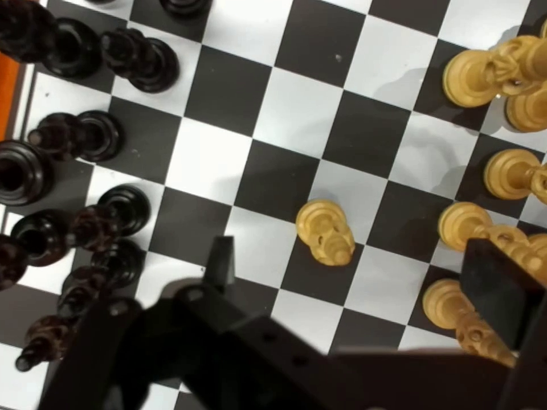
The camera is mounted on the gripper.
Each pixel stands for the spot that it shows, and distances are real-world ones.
Query: How far from the spot at pixel (207, 31) is the spot at pixel (183, 374)? No need to be exact.
Result: Around 17 centimetres
Query: The spot at pixel (495, 323) to the spot at pixel (18, 134), how far? No need to be exact.
Result: Around 24 centimetres
Query: Tell me the distance from the viewpoint to the spot at pixel (495, 323). No need to be exact.
Result: Around 14 centimetres
Query: what depth is the spot at pixel (322, 283) at
No need to be exact.
Result: Around 24 centimetres
Query: How far does the camera sit from the spot at pixel (342, 256)? No need to be exact.
Result: Around 17 centimetres
Query: how much deeper in the frame is the spot at pixel (522, 122) than the spot at pixel (183, 374)
No need to be exact.
Result: Around 11 centimetres
Query: What's the length of the vector from the spot at pixel (522, 122) to the spot at pixel (342, 256)? No need to be exact.
Result: Around 13 centimetres
Query: Tell me how far into the scene the spot at pixel (207, 31) sits, measured from the camera. No need to be exact.
Result: Around 22 centimetres
